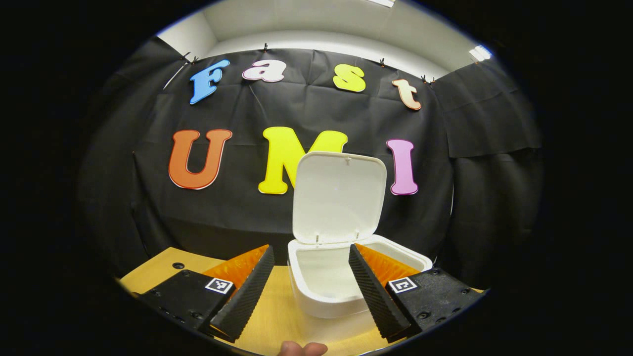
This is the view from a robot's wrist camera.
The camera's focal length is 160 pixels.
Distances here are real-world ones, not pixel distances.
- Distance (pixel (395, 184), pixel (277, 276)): 63.3 cm
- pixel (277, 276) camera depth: 45.2 cm
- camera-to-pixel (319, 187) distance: 28.4 cm
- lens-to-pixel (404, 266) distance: 8.9 cm
